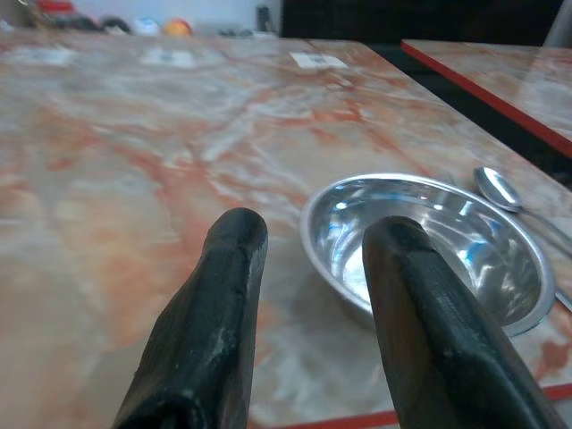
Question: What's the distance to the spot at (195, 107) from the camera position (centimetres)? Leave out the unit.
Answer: 48.7

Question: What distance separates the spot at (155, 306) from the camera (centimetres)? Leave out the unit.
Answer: 22.5

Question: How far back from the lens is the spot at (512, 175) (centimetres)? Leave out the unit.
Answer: 39.4

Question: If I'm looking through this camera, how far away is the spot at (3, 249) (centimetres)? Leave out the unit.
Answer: 25.5

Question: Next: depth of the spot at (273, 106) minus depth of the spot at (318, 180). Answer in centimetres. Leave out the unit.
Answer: 15.1

